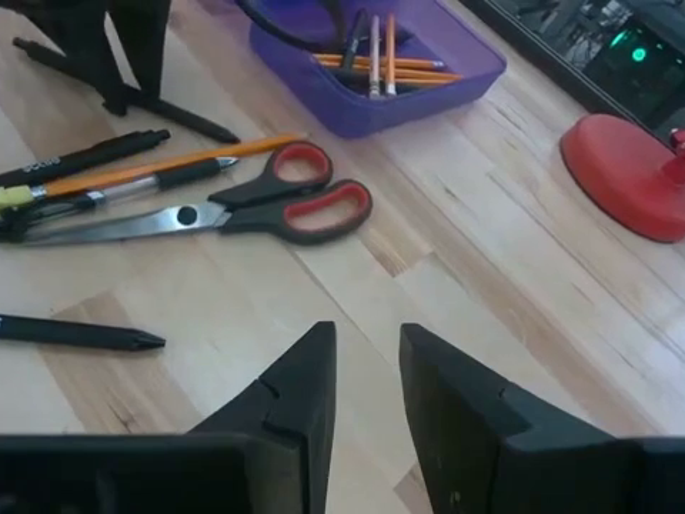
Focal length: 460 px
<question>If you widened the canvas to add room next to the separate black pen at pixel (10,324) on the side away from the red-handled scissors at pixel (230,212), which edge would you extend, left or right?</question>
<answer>Left</answer>
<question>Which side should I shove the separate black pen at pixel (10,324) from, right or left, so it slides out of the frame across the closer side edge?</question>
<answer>Right</answer>
